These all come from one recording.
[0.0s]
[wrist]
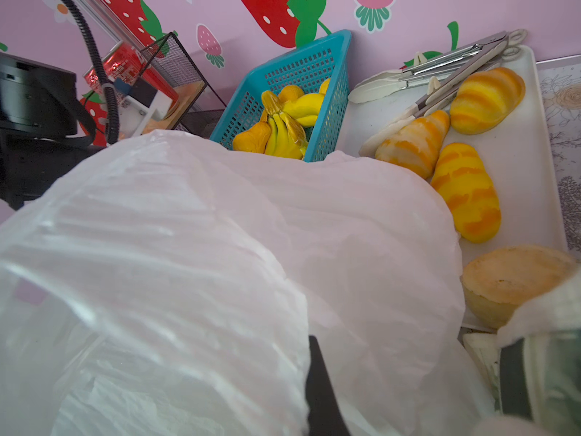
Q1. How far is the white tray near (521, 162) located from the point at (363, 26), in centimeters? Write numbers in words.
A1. thirty-two centimetres

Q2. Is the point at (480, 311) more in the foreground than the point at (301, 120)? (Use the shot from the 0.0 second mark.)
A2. yes

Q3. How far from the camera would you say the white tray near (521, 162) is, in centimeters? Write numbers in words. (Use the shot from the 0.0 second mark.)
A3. twenty-six centimetres

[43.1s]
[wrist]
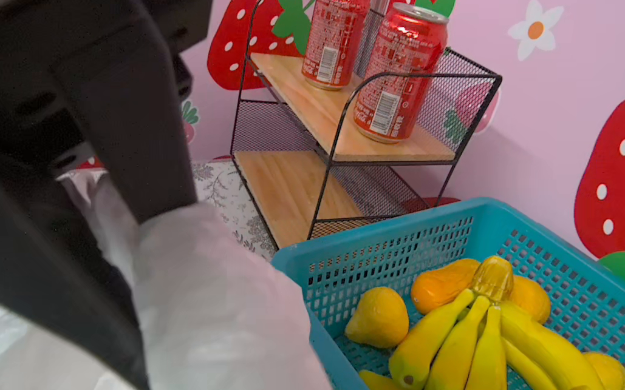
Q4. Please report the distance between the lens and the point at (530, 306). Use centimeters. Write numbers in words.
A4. forty-six centimetres

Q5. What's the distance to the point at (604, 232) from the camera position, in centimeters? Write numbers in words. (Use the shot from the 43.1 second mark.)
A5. forty-eight centimetres

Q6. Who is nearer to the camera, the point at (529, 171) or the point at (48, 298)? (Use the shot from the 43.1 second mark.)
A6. the point at (48, 298)

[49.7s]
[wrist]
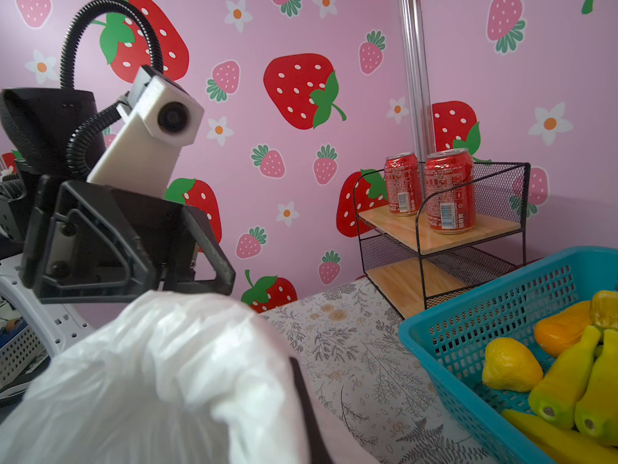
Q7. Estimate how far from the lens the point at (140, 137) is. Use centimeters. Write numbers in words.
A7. sixteen centimetres

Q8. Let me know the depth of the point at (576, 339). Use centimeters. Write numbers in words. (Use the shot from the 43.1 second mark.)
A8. forty-seven centimetres

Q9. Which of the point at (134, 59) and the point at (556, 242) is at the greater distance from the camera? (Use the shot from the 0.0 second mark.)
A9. the point at (134, 59)

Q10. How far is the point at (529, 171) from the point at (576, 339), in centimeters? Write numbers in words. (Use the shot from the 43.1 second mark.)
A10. nineteen centimetres

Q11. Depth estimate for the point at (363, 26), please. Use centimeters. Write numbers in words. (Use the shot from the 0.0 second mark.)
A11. forty centimetres

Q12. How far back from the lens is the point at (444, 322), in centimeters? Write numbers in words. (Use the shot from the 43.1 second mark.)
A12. forty-four centimetres

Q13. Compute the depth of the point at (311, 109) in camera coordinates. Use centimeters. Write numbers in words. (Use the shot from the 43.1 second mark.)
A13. forty-eight centimetres

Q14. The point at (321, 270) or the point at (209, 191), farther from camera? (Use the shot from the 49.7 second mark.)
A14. the point at (321, 270)

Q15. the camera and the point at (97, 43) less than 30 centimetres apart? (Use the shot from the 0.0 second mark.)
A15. no

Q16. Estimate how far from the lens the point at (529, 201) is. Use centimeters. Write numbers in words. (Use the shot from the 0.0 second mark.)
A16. twenty-four centimetres

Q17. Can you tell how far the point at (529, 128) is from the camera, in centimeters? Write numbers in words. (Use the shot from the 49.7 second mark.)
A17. fifty-one centimetres

